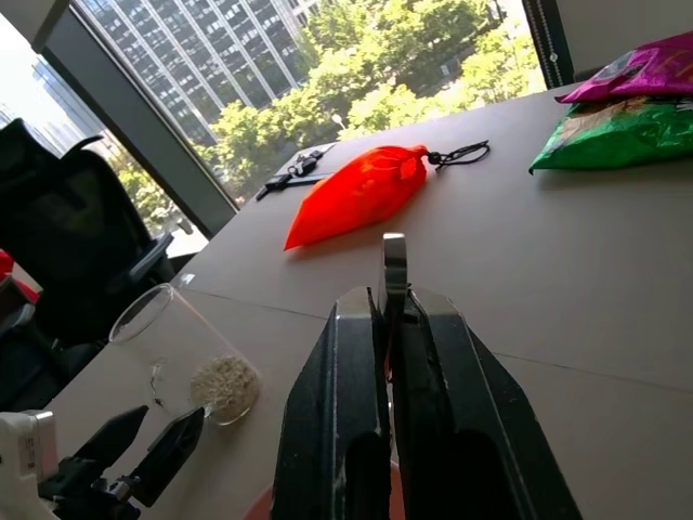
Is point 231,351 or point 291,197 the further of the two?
point 291,197

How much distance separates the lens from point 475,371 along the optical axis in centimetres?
6.6

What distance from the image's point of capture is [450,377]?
64mm

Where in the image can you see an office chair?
[64,248]

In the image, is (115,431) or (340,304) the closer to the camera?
(340,304)

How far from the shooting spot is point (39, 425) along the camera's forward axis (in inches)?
10.02

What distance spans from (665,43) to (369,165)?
30.0cm

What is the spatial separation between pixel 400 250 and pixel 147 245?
1054 mm

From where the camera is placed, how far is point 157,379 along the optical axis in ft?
1.167

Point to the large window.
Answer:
(326,64)

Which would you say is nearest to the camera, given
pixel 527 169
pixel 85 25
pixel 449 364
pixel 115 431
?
pixel 449 364

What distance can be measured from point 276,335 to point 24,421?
0.748ft

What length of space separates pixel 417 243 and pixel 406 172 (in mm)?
114

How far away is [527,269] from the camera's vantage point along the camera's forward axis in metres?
0.339

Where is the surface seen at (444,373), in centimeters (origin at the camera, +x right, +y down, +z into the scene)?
(1.5, 1.6, 6.4)

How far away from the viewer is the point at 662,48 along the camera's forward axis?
1.253 ft

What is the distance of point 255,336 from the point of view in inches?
18.19

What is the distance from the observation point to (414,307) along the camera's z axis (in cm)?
8.1

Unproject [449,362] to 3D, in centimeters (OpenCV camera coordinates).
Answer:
(1.6, 1.5, 6.6)
